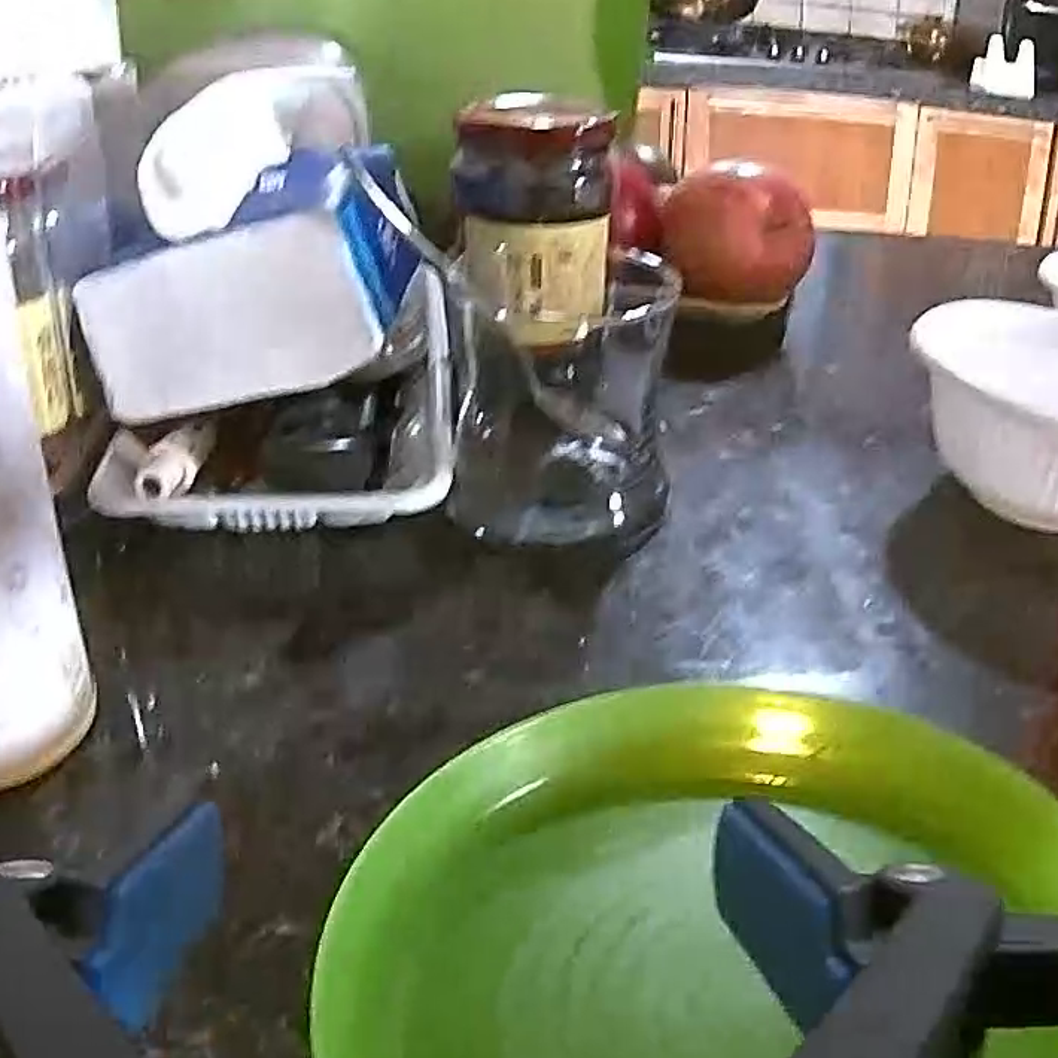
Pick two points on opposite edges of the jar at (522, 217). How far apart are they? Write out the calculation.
Physical size ≈ 5.8 cm
Edge pixels: (461, 214), (608, 223)
Size in pixels = √((608 − 461)² + (223 − 214)²) = 147 px
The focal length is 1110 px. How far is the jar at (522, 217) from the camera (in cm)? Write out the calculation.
Depth = focal length × physical size / size in pixels = 1110 × 5.8 / 147 = 43.8 cm
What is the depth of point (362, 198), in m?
0.40
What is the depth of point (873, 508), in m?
0.41
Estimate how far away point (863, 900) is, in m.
0.10
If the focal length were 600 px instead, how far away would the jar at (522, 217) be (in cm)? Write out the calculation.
Depth = focal length × physical size / size in pixels = 600 × 5.8 / 147 = 23.7 cm
